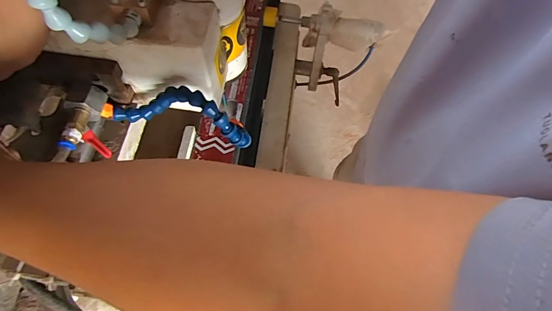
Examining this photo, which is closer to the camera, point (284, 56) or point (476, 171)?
point (476, 171)

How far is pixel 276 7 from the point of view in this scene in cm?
74.0

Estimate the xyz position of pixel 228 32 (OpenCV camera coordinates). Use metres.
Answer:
(-0.049, -0.129, 0.359)

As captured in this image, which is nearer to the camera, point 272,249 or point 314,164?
point 272,249

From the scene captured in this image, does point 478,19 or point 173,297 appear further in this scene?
point 478,19

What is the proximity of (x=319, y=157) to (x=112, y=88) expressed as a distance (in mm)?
1214

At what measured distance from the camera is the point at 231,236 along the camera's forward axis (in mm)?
151

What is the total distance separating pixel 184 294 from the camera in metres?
0.143

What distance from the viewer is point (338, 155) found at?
149.8 centimetres

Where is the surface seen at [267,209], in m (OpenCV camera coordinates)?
(-0.004, 0.025, 0.160)

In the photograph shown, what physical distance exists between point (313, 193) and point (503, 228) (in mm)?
85

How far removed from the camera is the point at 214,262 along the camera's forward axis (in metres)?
0.144

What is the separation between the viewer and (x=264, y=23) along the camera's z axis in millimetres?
738

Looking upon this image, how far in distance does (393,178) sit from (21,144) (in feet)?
1.296

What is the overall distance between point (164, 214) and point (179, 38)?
0.184 meters

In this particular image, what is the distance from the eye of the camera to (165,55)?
0.303 m

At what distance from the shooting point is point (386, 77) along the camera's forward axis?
1.680 metres

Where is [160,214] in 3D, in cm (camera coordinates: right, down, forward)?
(-5.4, 2.8, 16.1)

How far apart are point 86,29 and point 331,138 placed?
1.343m

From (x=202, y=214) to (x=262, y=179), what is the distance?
40 millimetres

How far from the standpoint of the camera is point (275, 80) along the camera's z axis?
73.0 centimetres

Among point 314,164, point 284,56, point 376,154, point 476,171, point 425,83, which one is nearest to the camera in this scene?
point 476,171

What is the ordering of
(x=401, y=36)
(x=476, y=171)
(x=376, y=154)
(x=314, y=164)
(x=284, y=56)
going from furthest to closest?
(x=401, y=36) > (x=314, y=164) > (x=284, y=56) > (x=376, y=154) > (x=476, y=171)
